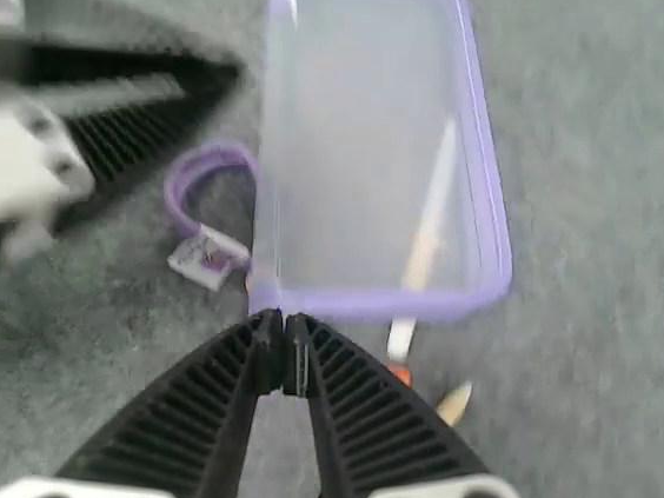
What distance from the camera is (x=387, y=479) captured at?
0.269 feet

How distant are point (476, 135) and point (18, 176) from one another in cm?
26.9

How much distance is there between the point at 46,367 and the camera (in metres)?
0.250

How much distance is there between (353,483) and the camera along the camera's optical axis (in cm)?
8.2

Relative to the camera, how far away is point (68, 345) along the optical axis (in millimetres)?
253

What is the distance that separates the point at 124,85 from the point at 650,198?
32.7cm

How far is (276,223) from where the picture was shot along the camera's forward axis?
28.5 centimetres

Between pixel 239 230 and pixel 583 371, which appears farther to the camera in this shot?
pixel 583 371

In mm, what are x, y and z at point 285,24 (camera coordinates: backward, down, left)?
(-305, -130, 27)

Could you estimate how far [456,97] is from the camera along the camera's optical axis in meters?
0.323

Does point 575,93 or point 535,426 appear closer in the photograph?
point 535,426

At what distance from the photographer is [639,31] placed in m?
0.365

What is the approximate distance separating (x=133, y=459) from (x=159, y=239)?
20.0cm

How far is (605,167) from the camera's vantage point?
33.9 centimetres

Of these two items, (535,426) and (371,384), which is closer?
(371,384)

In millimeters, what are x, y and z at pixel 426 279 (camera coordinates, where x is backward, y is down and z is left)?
(-299, 17, -53)

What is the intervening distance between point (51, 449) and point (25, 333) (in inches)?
2.15

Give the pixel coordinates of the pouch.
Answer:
[373,132]
